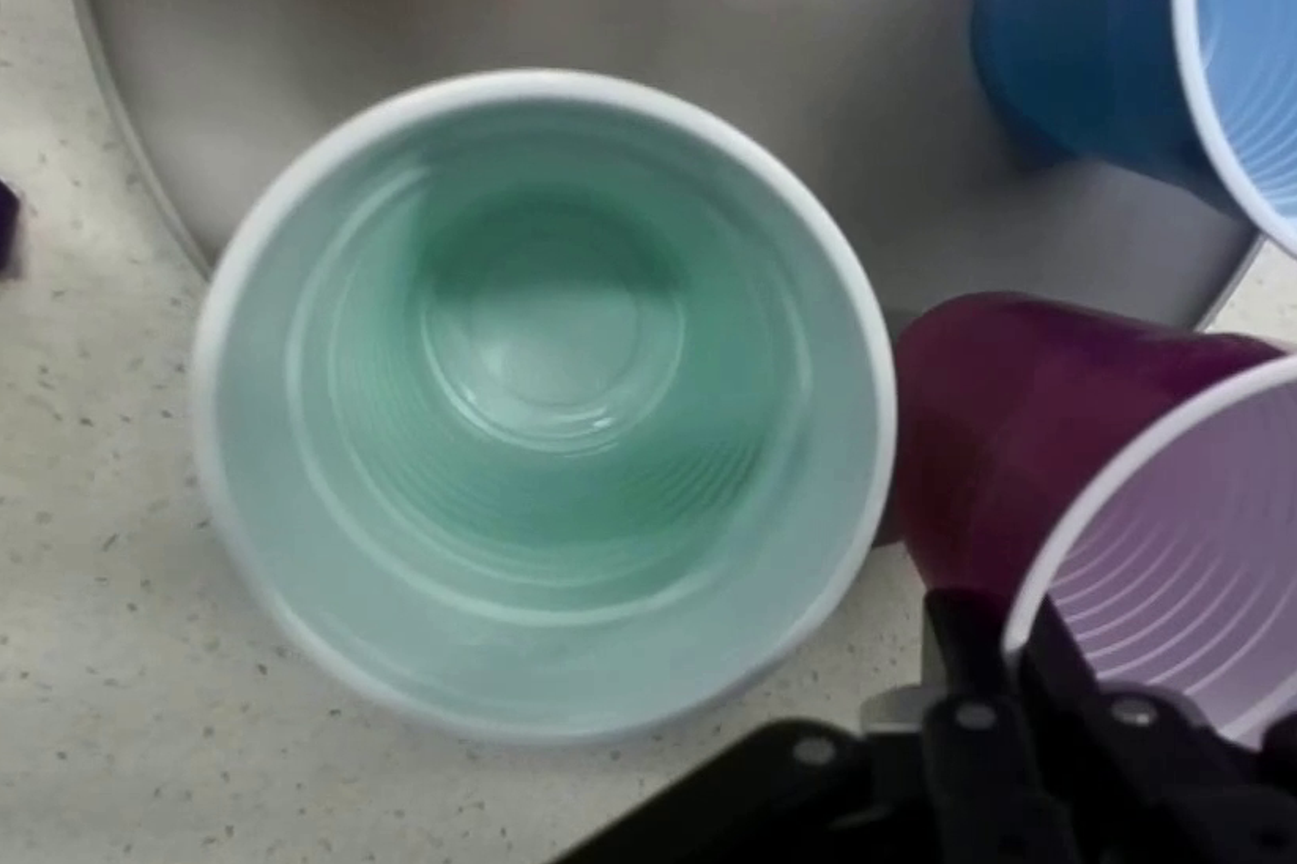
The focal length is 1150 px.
closer one? the green cup at (550, 393) / the purple cup at (1270, 506)
purple cup

What depth does the camera see the round matte gray plate at (241, 70) at? Give it in centimeters. Just the number.
23.6

How wide should I open the fingers to get around the green cup at (550, 393)? Give it in centimeters. Just the number.
9.0

Estimate the real-world distance between the green cup at (550, 393) and the round matte gray plate at (241, 70). Give it in centimeters. Just the number.
9.0

